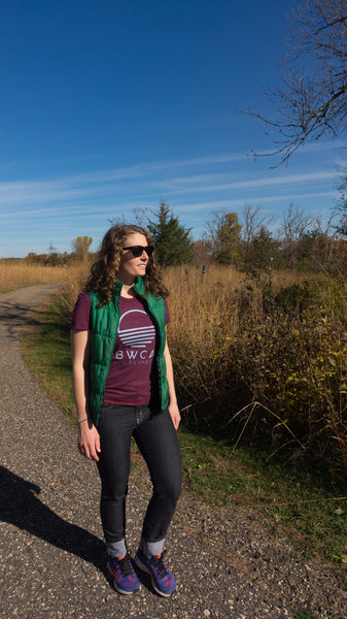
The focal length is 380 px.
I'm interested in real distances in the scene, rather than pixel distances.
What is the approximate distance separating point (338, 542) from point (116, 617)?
5.00 feet

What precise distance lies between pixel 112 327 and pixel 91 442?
0.58m

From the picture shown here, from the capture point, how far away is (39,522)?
2754 millimetres

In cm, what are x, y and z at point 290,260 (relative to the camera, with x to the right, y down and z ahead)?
(459, -191, 1491)

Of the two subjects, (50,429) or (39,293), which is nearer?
(50,429)

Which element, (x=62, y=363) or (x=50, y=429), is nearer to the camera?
(x=50, y=429)

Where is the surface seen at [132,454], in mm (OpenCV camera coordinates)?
(-422, 1481, 3904)

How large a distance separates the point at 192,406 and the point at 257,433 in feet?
3.69

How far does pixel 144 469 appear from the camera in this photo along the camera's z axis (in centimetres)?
357

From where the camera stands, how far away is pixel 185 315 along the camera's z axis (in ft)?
20.6

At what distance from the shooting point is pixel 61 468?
3.52 metres

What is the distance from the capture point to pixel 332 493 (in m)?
3.06

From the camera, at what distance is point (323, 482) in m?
3.19

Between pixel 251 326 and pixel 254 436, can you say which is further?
pixel 251 326

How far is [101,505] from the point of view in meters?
2.08

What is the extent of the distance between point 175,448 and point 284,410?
1895mm

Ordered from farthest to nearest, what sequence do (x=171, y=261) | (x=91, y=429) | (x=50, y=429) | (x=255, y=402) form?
(x=171, y=261) > (x=50, y=429) > (x=255, y=402) > (x=91, y=429)

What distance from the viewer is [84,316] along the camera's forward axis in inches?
74.9

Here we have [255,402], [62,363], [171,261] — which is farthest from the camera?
[171,261]

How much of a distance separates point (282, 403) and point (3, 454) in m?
2.79

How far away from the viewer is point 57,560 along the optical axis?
2340mm

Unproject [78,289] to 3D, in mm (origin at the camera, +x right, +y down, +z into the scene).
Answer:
(-2793, -592, 11242)

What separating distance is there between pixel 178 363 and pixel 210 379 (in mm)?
795
